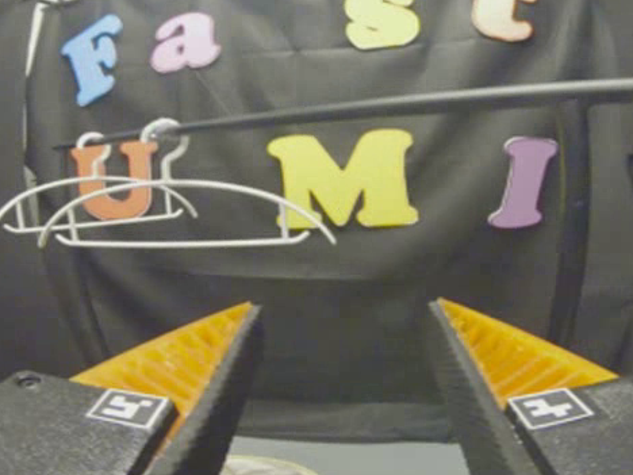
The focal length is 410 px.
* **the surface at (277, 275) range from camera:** 1.103 metres
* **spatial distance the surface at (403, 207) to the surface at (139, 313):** 0.917 metres
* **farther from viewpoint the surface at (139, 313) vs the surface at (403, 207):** the surface at (139, 313)
